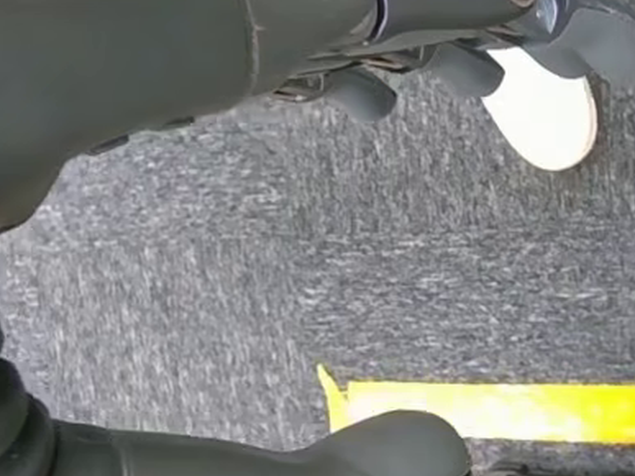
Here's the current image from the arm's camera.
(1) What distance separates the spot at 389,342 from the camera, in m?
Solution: Approximately 0.798 m.
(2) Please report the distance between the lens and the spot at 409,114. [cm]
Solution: 75.5 cm or so.
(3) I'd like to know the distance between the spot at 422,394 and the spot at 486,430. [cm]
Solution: Looks like 8.1 cm.
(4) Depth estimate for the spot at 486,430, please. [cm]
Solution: It's 74.4 cm away.
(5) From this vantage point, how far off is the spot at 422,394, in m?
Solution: I'd say 0.782 m.
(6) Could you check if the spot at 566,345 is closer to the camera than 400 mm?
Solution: No.
